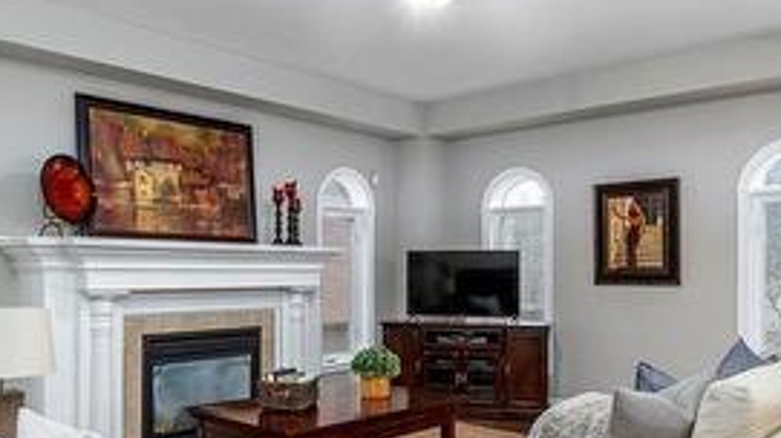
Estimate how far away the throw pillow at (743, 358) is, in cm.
313.9
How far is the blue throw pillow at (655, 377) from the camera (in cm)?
300.8
